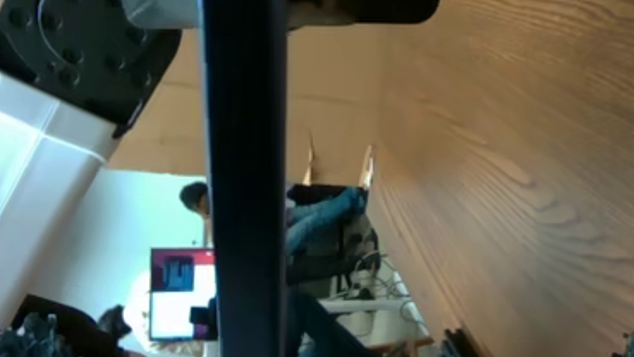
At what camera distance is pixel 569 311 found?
1.394 ft

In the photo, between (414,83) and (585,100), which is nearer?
(585,100)

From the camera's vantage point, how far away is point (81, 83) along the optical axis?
216mm

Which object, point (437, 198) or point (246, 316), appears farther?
point (437, 198)

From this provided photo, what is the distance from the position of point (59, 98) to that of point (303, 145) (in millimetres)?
731

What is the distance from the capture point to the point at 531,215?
0.48 meters

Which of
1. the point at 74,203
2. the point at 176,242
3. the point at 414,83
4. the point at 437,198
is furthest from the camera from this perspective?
the point at 176,242

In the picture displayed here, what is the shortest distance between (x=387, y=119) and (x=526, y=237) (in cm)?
43.4

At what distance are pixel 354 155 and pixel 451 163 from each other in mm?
330

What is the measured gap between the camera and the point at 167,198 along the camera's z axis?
12.940ft

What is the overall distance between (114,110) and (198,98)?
735 mm

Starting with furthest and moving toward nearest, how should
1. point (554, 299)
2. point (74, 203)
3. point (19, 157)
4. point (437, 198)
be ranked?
point (437, 198) → point (554, 299) → point (74, 203) → point (19, 157)

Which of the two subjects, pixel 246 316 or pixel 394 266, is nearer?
pixel 246 316

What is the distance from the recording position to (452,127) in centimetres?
64.5

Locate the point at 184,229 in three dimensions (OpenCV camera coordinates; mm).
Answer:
(-900, 343, 3922)

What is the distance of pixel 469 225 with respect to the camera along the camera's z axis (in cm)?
59.3

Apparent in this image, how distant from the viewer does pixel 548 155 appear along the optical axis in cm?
45.8

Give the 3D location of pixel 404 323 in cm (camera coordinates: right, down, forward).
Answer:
(49.3, 80.3, 311.0)

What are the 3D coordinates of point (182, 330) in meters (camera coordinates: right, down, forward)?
(-0.762, 0.870, 3.302)

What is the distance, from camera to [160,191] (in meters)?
3.95

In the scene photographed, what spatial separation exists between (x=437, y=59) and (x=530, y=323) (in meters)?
0.36

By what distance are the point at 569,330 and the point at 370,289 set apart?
3173 millimetres

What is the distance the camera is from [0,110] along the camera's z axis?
0.721 feet
